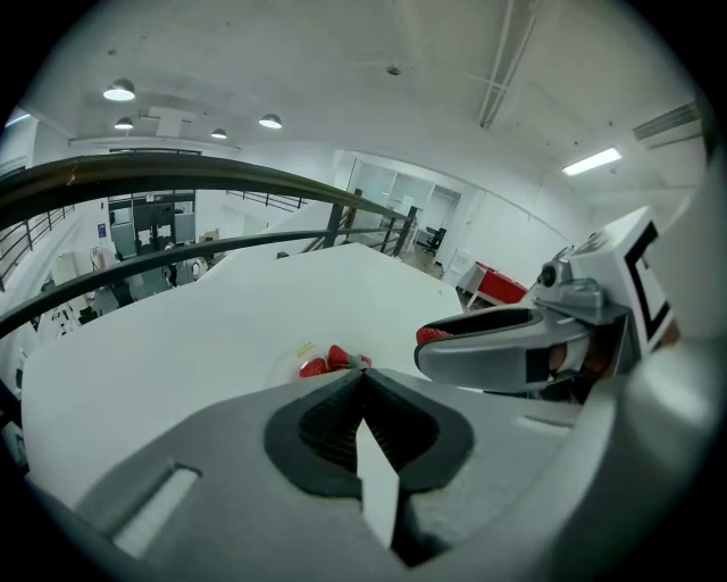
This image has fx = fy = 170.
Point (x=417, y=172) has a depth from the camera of 4.0 m.
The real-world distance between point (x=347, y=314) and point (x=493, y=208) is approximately 4.0 m.
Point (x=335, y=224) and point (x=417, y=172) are 4.5 m apart.
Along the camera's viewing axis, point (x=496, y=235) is 3.0 m out.
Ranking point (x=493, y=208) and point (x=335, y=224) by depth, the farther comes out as point (x=493, y=208).
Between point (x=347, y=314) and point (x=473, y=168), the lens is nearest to point (x=347, y=314).
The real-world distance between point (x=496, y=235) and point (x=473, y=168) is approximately 1.5 m.
